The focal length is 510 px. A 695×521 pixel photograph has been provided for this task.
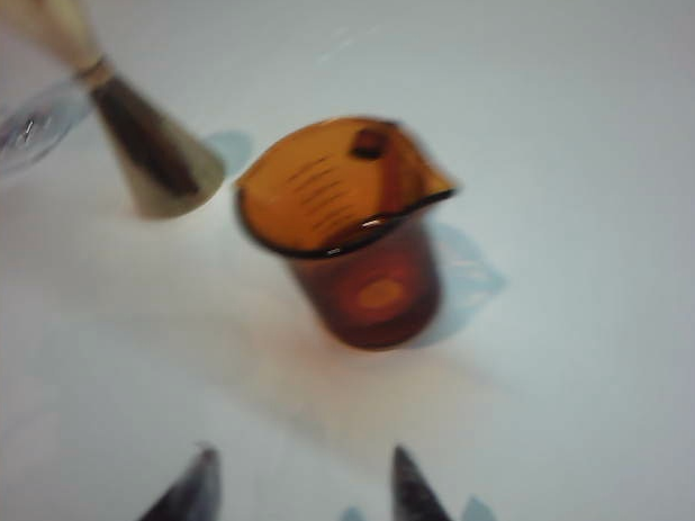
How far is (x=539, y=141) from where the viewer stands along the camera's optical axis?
22.5cm

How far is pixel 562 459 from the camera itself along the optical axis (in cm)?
14.5

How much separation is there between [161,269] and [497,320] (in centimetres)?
15.3

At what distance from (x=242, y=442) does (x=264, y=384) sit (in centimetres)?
2.1

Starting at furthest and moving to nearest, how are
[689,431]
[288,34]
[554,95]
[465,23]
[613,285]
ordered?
[288,34] > [465,23] > [554,95] > [613,285] > [689,431]

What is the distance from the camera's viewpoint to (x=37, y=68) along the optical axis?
44.0 cm

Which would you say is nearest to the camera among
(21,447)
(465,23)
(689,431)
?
(689,431)

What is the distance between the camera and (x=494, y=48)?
27.8cm

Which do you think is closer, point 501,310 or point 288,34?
point 501,310

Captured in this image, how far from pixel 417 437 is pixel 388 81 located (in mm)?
200

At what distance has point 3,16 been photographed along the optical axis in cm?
19.2

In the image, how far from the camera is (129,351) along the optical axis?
21.2cm

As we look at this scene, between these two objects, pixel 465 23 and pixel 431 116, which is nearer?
pixel 431 116

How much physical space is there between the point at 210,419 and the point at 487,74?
0.211 metres

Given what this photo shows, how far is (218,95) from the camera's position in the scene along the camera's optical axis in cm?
32.7

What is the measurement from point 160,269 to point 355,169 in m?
0.114

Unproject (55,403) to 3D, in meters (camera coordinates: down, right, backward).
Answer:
(0.057, -0.115, -0.206)

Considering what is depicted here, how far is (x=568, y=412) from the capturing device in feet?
0.499

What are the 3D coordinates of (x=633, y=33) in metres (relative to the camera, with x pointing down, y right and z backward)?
(-0.113, 0.143, -0.253)

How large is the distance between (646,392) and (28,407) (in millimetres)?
224

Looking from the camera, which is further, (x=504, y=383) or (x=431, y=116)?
(x=431, y=116)

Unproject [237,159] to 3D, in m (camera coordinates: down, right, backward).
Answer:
(-0.055, -0.060, -0.279)

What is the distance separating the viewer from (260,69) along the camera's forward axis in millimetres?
334
